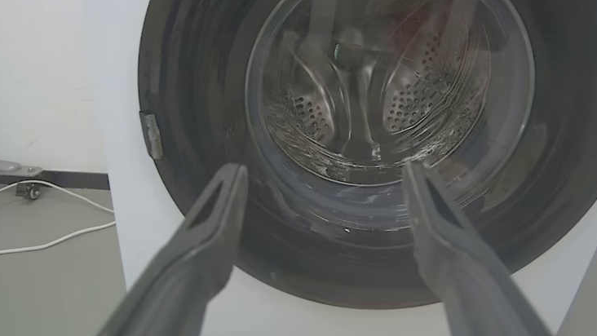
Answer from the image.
depth of pixel (579,134) Answer: Approximately 391 mm.
Estimate the distance from the camera to pixel (22,227). Answer: Approximately 1011 mm.
Compute the depth of pixel (298,263) in camera coordinates. Answer: Approximately 482 mm.
Pixel (351,176) is how far from the camera? Answer: Approximately 518 mm.
